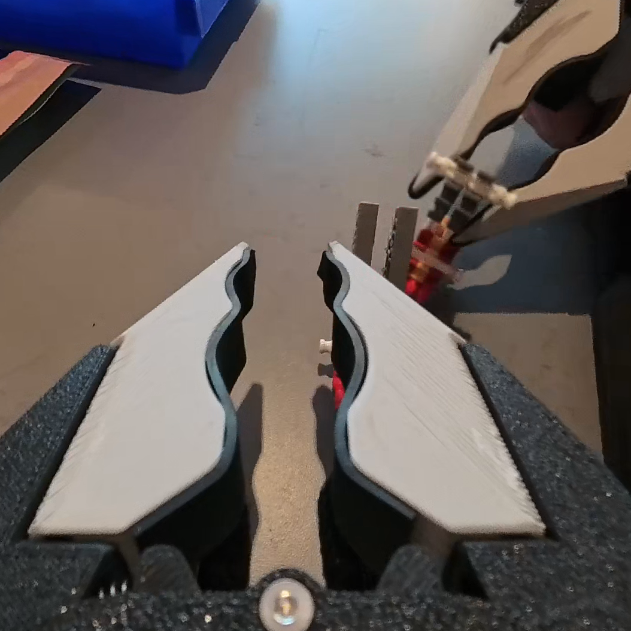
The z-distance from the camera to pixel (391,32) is 14.5 inches.
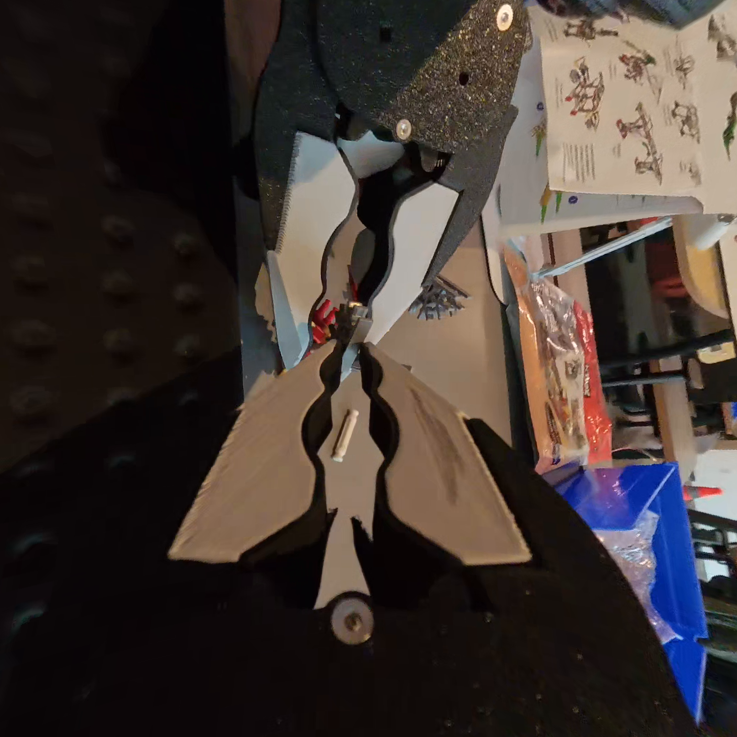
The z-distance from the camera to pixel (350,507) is 8.6 inches.
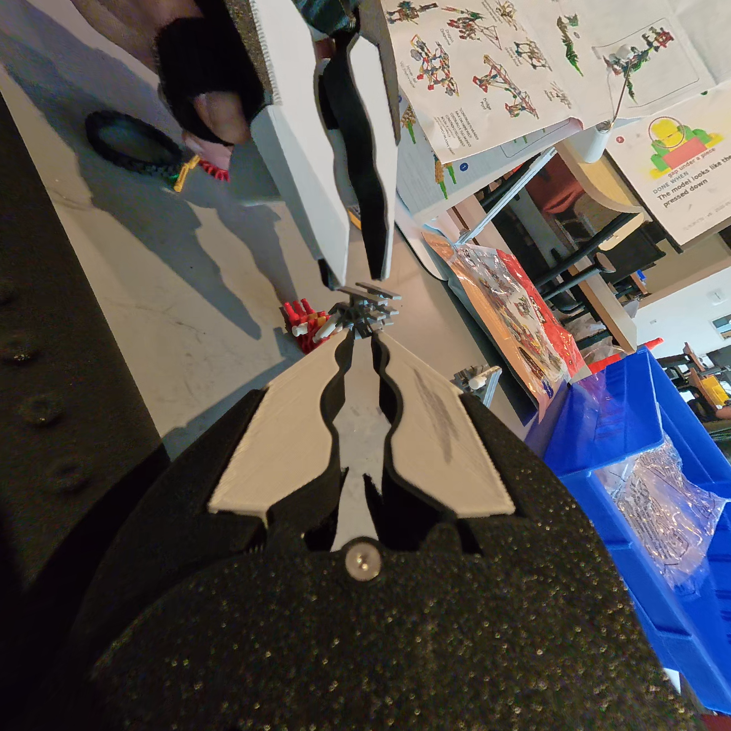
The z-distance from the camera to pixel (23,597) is 3.0 inches.
